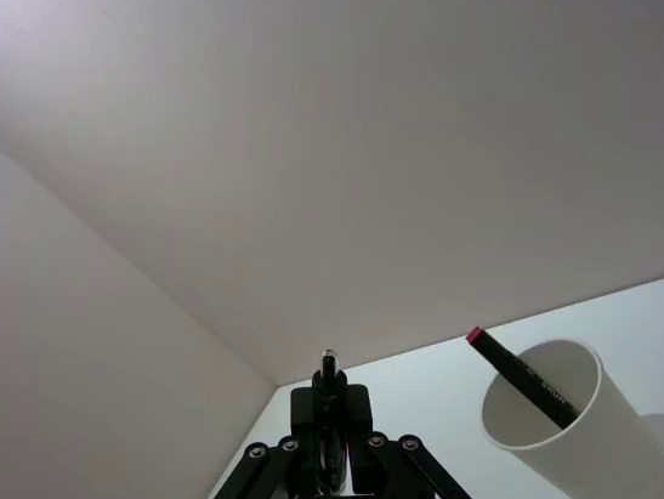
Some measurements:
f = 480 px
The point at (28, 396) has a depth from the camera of 741 millimetres.
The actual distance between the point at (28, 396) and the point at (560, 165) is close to 817 millimetres.
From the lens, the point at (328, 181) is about 578 millimetres away.
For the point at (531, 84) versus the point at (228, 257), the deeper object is the point at (228, 257).
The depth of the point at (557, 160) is 437 millimetres.
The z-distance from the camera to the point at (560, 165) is 439 millimetres.
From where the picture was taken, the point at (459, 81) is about 428 millimetres away.
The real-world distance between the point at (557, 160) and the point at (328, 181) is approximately 251 millimetres.
